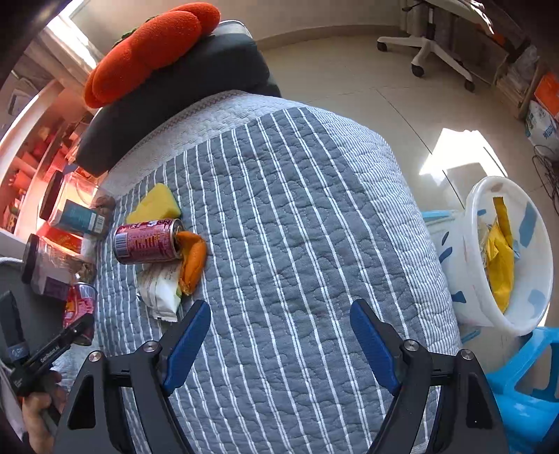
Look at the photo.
distance camera the point at (359, 331)
Tell me briefly.
That's 9.6 centimeters.

what is distance of the point at (300, 73) to the camera
Tell me briefly.
Approximately 73.6 centimeters.

Tell which is farther away: the point at (155, 253) or the point at (427, 329). Tell me briefly.
The point at (155, 253) is further.

How much extra depth does the point at (126, 149) have over the point at (394, 287)? Tell me briefly.
18.6 centimeters.

Report the depth value at the point at (269, 125). Tell me briefly.
I'd say 27.4 centimeters.

In three-dimensional space, how far apart are the point at (359, 331) and the point at (427, 329)? Tell me briefly.
It comes to 12.8 centimeters.

How distant is the point at (126, 149) from the point at (300, 73)? Tell me briefly.
That's roughly 79.5 centimeters.

